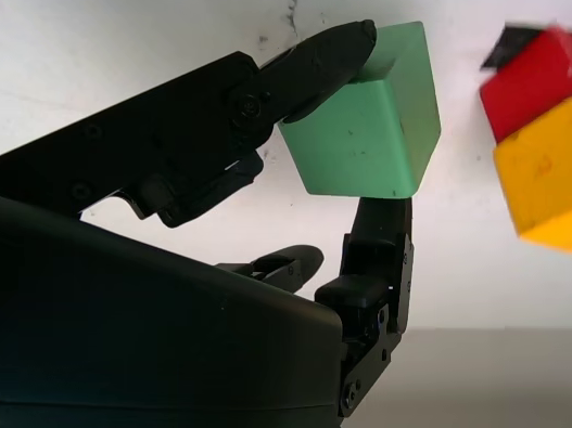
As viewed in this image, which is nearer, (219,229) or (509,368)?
(219,229)

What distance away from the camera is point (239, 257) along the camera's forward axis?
461 mm

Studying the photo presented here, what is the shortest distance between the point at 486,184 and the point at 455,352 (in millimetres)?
656

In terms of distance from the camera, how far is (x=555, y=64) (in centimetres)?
19.6

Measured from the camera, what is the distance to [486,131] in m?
0.277

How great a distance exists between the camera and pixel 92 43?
217 millimetres

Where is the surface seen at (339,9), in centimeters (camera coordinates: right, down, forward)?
(2.5, -9.7, 19.8)

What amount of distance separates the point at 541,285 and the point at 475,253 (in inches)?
7.46

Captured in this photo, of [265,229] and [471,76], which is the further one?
[265,229]

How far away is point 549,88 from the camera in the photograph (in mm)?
196

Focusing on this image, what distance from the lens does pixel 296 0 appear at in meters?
0.195

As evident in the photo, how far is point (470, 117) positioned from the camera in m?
0.265

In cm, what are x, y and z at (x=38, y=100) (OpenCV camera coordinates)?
(-14.4, -6.6, 25.2)

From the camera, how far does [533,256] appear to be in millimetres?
476

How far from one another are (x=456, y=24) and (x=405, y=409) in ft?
2.666

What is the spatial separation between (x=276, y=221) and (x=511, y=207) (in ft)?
0.736

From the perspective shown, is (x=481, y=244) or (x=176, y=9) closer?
(x=176, y=9)

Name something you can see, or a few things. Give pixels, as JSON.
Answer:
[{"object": "green block", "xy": [366, 119]}]
